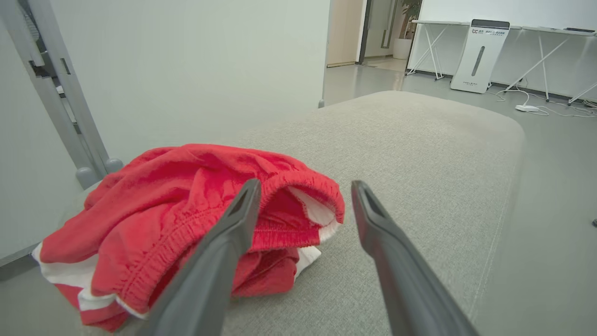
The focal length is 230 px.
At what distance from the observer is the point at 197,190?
0.163 m

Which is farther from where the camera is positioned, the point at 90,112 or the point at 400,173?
the point at 90,112

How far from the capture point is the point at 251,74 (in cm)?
84.7

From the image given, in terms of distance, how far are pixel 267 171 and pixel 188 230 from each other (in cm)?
6.3

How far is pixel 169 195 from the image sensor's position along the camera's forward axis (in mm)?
172

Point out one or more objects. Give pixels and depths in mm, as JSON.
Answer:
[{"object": "clothing", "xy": [186, 219], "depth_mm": 149}, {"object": "seat", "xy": [410, 154], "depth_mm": 404}, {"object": "white appliance", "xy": [480, 55], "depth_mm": 2242}]

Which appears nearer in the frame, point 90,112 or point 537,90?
point 90,112

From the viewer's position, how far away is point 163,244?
13.8 cm

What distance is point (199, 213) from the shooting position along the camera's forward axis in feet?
0.497

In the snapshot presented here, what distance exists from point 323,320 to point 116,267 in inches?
5.83

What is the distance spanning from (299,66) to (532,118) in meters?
2.055

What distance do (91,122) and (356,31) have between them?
3565 mm

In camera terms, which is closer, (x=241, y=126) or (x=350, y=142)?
(x=350, y=142)

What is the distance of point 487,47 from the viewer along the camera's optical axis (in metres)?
2.178

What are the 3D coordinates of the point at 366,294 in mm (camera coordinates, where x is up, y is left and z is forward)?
(-107, -58, 192)

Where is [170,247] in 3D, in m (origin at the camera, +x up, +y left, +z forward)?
(-0.048, 0.077, 0.138)

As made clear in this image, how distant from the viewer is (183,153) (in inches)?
7.07

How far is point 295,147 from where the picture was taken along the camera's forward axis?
15.89 inches
